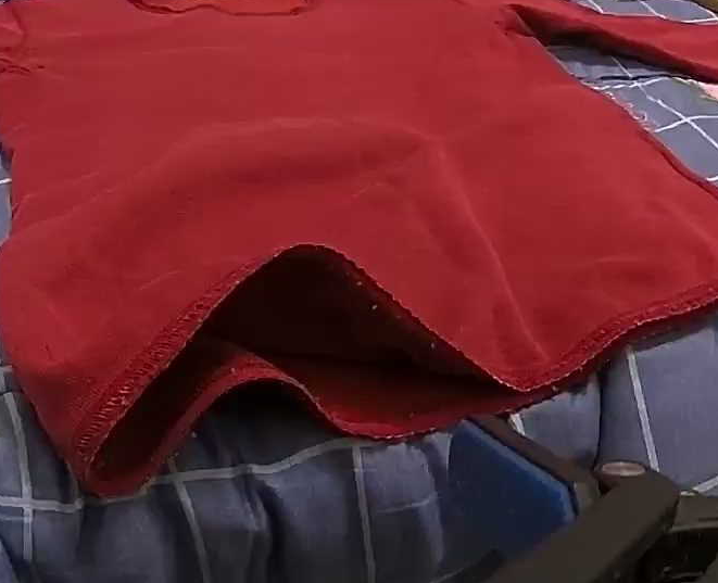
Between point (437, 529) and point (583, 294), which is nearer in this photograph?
point (437, 529)

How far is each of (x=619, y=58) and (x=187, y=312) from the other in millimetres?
488

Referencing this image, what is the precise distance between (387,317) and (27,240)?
141 millimetres

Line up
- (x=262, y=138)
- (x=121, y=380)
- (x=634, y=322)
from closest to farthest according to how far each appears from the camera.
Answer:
1. (x=121, y=380)
2. (x=634, y=322)
3. (x=262, y=138)

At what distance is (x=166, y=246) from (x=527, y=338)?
14.9 cm

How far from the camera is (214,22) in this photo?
55.2cm

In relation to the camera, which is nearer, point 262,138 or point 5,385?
point 5,385

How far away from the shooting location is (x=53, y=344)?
9.65 inches

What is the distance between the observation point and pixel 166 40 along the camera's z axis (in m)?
0.518

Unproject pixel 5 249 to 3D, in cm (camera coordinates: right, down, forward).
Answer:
(-13.3, -1.5, 28.5)

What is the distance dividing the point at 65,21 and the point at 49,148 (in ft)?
0.702

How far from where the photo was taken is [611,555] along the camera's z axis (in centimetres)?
8.0

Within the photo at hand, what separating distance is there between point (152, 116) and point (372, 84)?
14.8 centimetres

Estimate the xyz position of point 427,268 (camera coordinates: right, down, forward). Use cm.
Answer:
(2.8, -0.9, 33.2)

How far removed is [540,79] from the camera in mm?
521

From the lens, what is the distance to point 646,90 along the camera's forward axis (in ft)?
1.853

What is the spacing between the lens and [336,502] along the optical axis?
268 millimetres

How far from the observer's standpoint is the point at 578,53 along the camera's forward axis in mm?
598

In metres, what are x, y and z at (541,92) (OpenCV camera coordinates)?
(0.116, -0.119, 0.480)

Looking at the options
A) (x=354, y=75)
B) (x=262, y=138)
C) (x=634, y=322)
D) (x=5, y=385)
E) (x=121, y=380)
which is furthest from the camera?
(x=354, y=75)

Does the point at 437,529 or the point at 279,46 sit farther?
the point at 279,46

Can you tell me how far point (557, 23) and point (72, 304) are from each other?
45.6 cm

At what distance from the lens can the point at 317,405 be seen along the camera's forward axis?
0.261 meters
